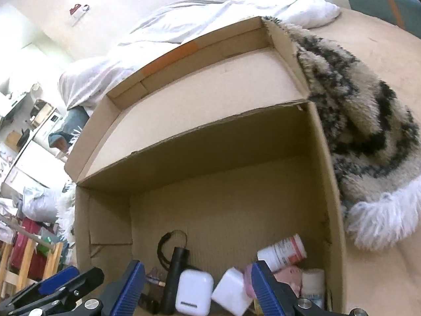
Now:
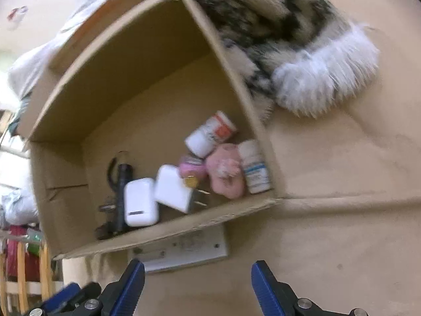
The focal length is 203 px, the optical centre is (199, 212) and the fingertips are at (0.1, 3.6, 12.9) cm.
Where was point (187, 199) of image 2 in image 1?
[245, 308]
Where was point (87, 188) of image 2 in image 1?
[130, 247]
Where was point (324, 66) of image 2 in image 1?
[399, 213]
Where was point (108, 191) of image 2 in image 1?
[156, 264]
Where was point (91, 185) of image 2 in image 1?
[134, 245]
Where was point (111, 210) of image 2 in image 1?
[157, 286]
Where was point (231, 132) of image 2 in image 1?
[301, 258]
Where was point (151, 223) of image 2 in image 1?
out of view
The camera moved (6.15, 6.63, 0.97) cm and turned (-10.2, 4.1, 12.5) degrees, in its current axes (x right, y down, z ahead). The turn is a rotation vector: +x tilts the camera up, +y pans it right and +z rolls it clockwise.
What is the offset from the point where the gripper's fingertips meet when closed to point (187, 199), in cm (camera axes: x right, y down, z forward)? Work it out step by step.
In image 1: (245, 308)
Lens distortion: too large to triangulate
Estimated depth ≈ 19.8 cm
Right of the camera = (x - centre x) * depth / focal length = (187 - 199) * 19.8 / 203 = -1.2 cm
Down from the camera = (y - centre y) * depth / focal length = (199 - 212) * 19.8 / 203 = -1.3 cm
From the fingertips = (right, down, depth) - fingertips = (-1.2, -1.3, 19.8) - (0.1, 3.6, 12.9) = (-1.3, -4.9, 6.9) cm
If I closed now, would that point be between the fingertips? no
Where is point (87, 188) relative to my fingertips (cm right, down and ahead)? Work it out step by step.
In image 1: (130, 247)
Lens distortion: too large to triangulate
Estimated depth ≈ 29.6 cm
Right of the camera ≈ -18.5 cm
Down from the camera ≈ -4.0 cm
From the fingertips = (right, down, depth) - fingertips = (-18.5, -4.0, 29.6) - (0.1, 3.6, 12.9) = (-18.6, -7.6, 16.7) cm
If I closed now, would that point be between the fingertips? no
